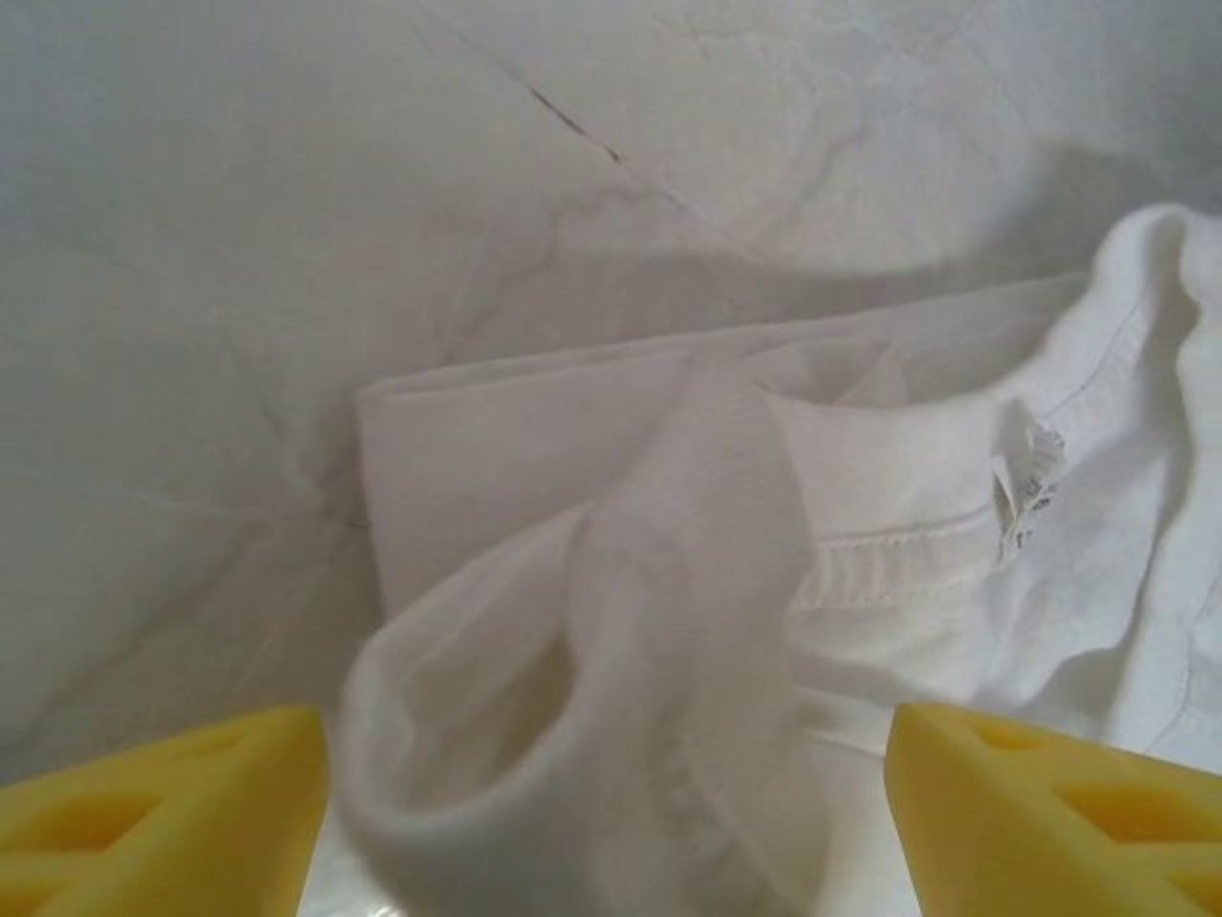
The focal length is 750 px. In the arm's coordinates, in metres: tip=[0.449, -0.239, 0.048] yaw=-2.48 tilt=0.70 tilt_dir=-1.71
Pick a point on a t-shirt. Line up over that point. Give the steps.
T-shirt: pixel (631, 631)
Where the gripper would land: (606, 744)
Error right in the image: about -0.002 m
Error up in the image: about 0.015 m
Image right, in the arm's axes = (cos(yaw), sin(yaw)) = (cos(-2.48), sin(-2.48)) = (-0.789, -0.614)
Image up, in the arm's axes = (-sin(yaw), cos(yaw)) = (0.614, -0.789)
Move = error right * image right + error up * image up = -0.002 * (-0.789, -0.614) + 0.015 * (0.614, -0.789) = (0.011, -0.011) m
New position = tip + move = (0.449, -0.239) + (0.011, -0.011) = (0.460, -0.250) m
Length of the move = sqrt(0.011^2 + (-0.011)^2) = 0.016 m
Already lined up (within 0.02 m)? 0.016 < 0.02, so yes
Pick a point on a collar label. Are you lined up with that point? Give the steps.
Collar label: pixel (1032, 478)
Where the gripper would land: (606, 744)
Error right in the image: about 0.088 m
Error up in the image: about 0.032 m
Image right, in the arm's axes = (cos(yaw), sin(yaw)) = (cos(-2.48), sin(-2.48)) = (-0.789, -0.614)
Image up, in the arm's axes = (-sin(yaw), cos(yaw)) = (0.614, -0.789)
Move = error right * image right + error up * image up = 0.088 * (-0.789, -0.614) + 0.032 * (0.614, -0.789) = (-0.050, -0.079) m
New position = tip + move = (0.449, -0.239) + (-0.050, -0.079) = (0.399, -0.318) m
Length of the move = sqrt((-0.050)^2 + (-0.079)^2) = 0.093 m
Lined up (within 0.02 m)? 0.093 >= 0.02, so no
